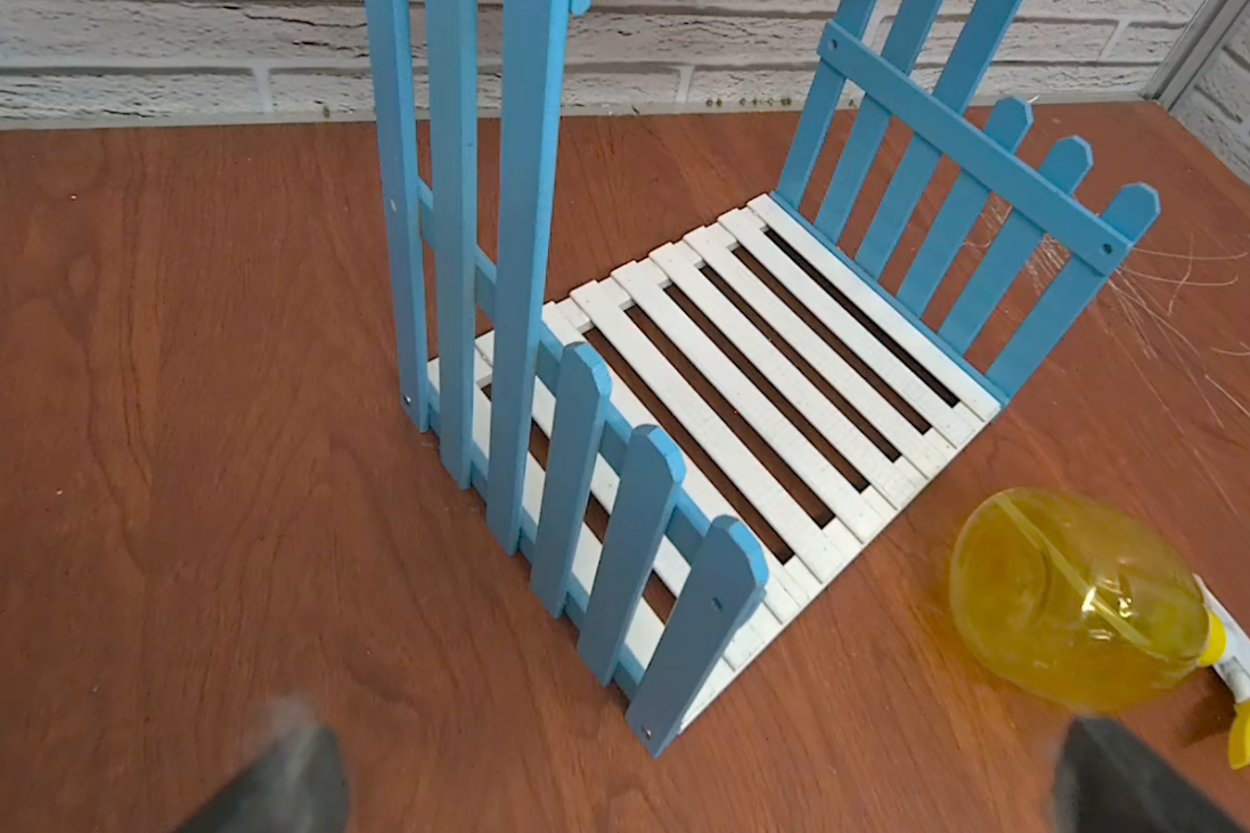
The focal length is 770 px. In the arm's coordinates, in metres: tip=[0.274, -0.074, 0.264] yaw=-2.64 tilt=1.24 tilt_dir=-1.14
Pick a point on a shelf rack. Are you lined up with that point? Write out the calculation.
Shelf rack: pixel (449, 86)
Where the gripper would land if it went straight down: below the picture
Error right in the picture ≈ -0.072 m
Error up in the picture ≈ 0.177 m
Picture right, in the arm's axes = (cos(yaw), sin(yaw)) = (cos(-2.64), sin(-2.64)) = (-0.877, -0.481)
Picture up, in the arm's axes = (-sin(yaw), cos(yaw)) = (0.481, -0.877)
Move = error right × picture right + error up × picture up = -0.072 × (-0.877, -0.481) + 0.177 × (0.481, -0.877) = (0.148, -0.121) m
New position = tip + move = (0.274, -0.074) + (0.148, -0.121) = (0.422, -0.195) m
Distance to move = √(0.148² + (-0.121)²) = 0.191 m
Lined up (within 0.02 m)? 0.191 ≥ 0.02, so no
